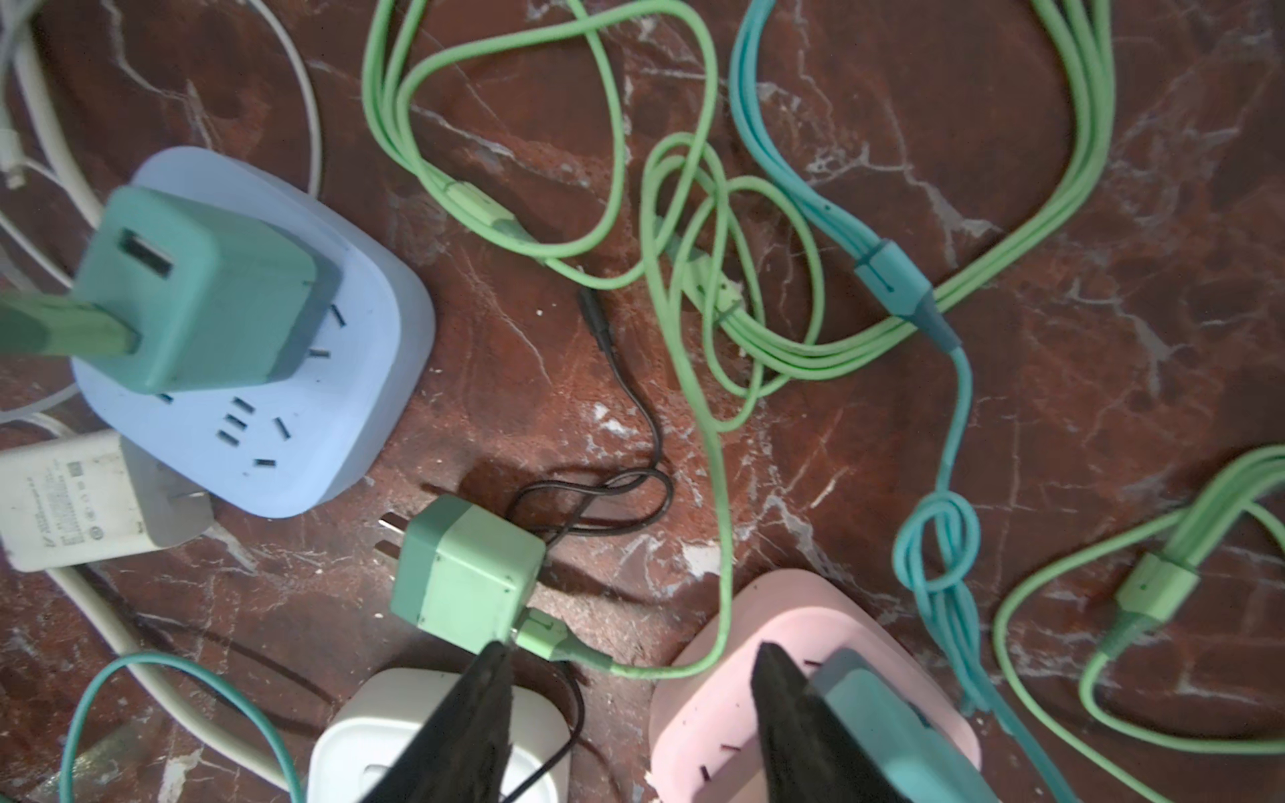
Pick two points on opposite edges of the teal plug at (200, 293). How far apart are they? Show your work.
True size ≈ 4.5 cm
Edges: (156, 393), (236, 213)
Size in the image = √((236 − 156)² + (393 − 213)²) = 197 px
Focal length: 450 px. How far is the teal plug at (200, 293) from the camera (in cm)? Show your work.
Depth = focal length × true size / size in the image = 450 × 4.5 / 197 = 10.3 cm
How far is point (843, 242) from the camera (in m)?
0.154
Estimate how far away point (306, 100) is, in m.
0.167
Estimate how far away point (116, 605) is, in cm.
20.2
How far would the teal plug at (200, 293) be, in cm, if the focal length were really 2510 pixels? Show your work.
Depth = focal length × true size / size in the image = 2510 × 4.5 / 197 = 57.3 cm
